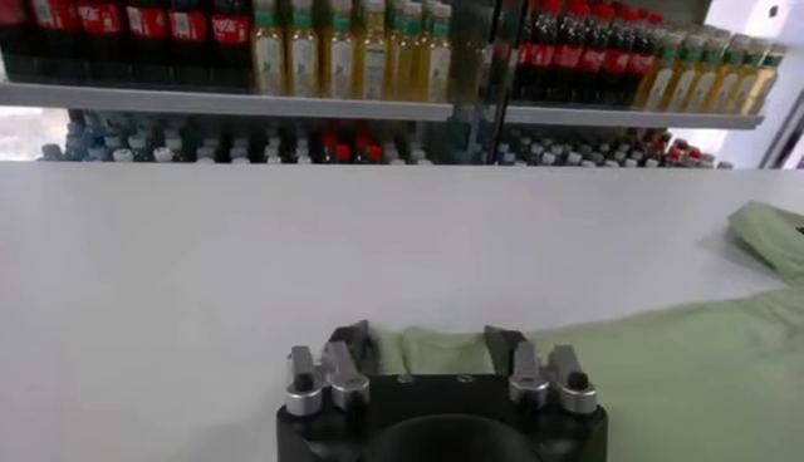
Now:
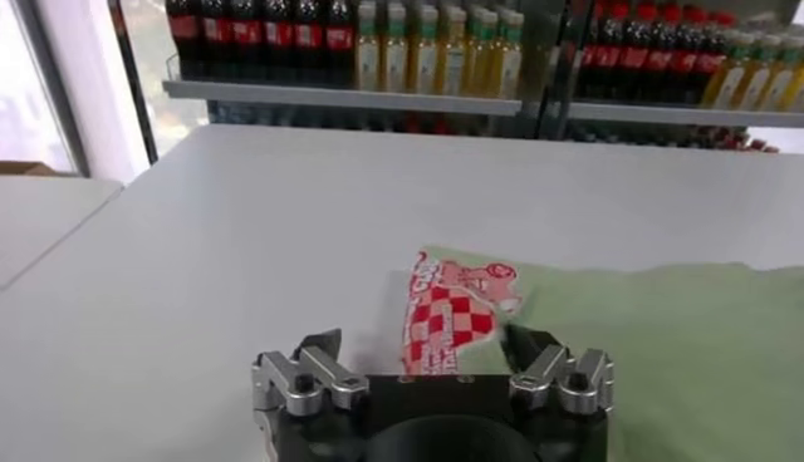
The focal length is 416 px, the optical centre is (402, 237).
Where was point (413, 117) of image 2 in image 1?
[331, 123]
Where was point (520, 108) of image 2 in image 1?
[452, 113]
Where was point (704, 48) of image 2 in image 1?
[635, 48]
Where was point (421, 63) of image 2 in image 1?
[335, 61]
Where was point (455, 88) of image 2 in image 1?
[377, 90]
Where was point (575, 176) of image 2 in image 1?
[543, 226]
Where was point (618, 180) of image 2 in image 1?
[597, 227]
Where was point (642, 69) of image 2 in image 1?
[577, 69]
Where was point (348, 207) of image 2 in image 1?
[193, 334]
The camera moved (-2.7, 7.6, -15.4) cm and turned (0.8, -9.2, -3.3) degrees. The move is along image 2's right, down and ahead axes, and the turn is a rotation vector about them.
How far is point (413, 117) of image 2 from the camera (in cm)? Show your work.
Same point in image 1: (331, 123)
Lens distortion: small
Without the rotation = (331, 123) rotated by (-0.8, 9.2, 3.3) degrees = (405, 129)
Parallax in y = 129 − 117 = 12 px
Pixels from centre = 129 − 237 = -108 px
Depth = (focal length × move down − pixels from centre × move ahead) ÷ parallax = (416 × 7.6 − (-108) × (-15.4)) ÷ 12 = (3161.6 − 1663.2) ÷ 12 = 1498.4 ÷ 12 = 124.9 cm
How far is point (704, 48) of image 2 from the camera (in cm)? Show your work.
Same point in image 1: (635, 48)
Lens distortion: small
Without the rotation = (635, 48) rotated by (-0.8, 9.2, 3.3) degrees = (742, 51)
Parallax in x = 742 − 704 = 38 px
Pixels from centre = 742 − 402 = 340 px
Depth = (focal length × move right − pixels from centre × move ahead) ÷ parallax = (416 × (-2.7) − 340 × (-15.4)) ÷ 38 = (-1123.2 − (-5236)) ÷ 38 = 4112.8 ÷ 38 = 108.2 cm
